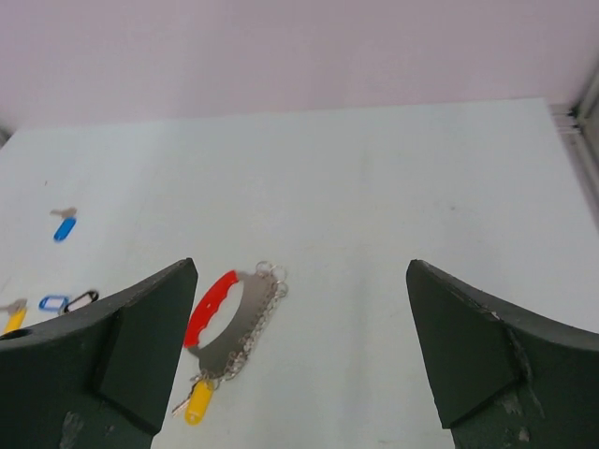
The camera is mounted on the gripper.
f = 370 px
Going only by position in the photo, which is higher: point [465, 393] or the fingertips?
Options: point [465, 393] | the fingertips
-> the fingertips
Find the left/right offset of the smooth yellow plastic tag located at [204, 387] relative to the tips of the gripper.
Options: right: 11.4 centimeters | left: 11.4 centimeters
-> left: 11.4 centimeters
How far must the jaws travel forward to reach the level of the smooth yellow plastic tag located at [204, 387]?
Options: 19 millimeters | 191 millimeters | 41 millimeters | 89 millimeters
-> 41 millimeters
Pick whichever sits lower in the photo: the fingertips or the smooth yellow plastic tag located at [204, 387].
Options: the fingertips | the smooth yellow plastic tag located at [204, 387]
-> the smooth yellow plastic tag located at [204, 387]
